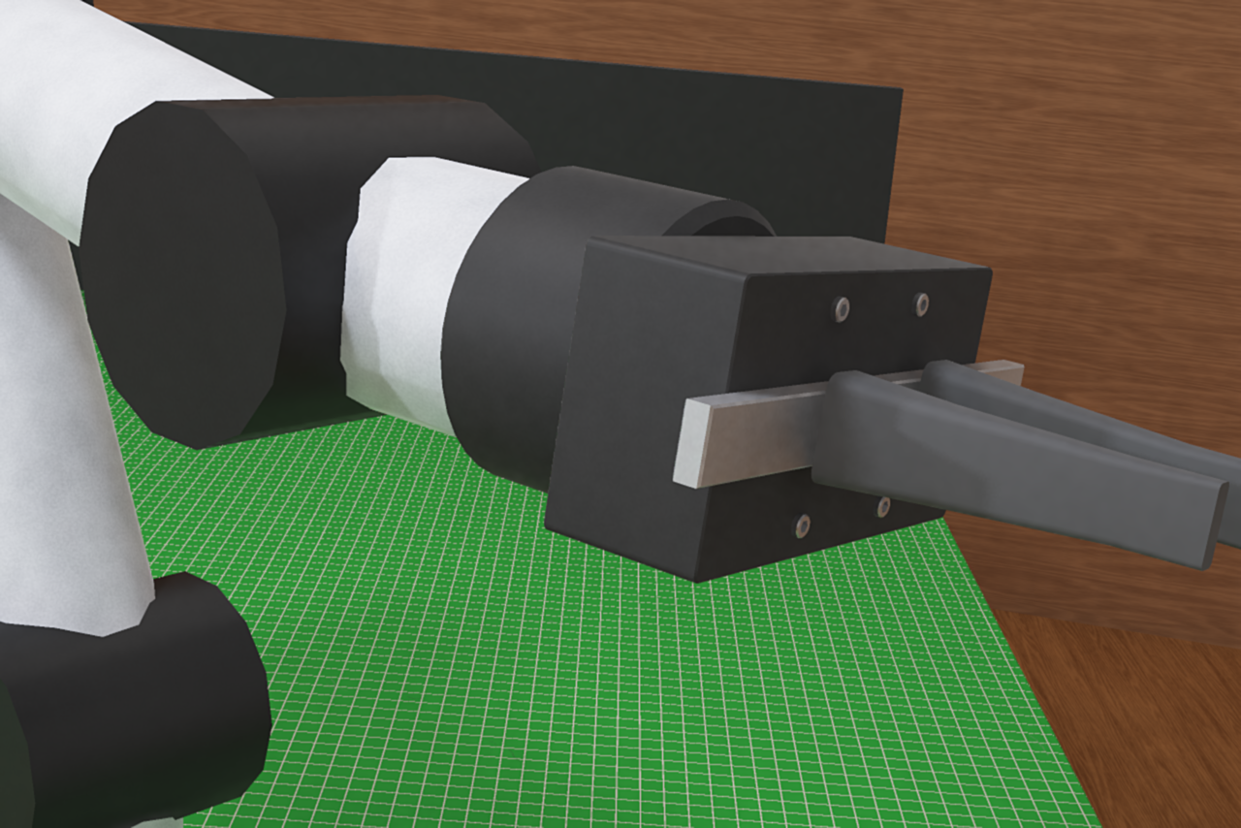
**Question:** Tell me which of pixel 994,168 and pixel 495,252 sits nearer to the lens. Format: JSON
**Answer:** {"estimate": "pixel 495,252"}

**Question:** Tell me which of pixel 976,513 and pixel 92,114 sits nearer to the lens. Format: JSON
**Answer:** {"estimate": "pixel 976,513"}

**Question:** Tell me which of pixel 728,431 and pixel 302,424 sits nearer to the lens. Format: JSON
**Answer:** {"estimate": "pixel 728,431"}

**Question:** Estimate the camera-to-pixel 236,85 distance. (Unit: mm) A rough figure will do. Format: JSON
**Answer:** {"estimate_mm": 489}

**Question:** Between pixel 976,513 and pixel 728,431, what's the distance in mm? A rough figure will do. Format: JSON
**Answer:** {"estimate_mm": 51}

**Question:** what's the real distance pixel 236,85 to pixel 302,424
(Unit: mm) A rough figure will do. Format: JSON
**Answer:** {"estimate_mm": 105}

